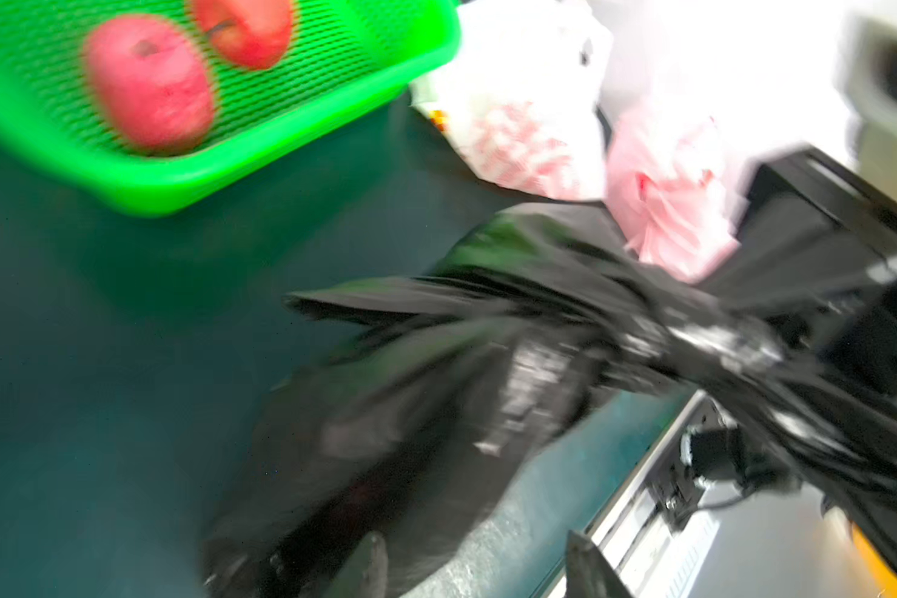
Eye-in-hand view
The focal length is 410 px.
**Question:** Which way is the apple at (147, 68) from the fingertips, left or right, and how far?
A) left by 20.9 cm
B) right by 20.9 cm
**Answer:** A

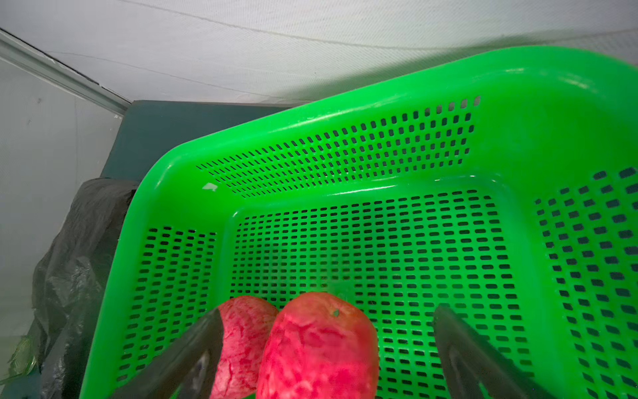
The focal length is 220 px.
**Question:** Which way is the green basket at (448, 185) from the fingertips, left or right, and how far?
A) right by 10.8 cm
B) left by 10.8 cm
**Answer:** A

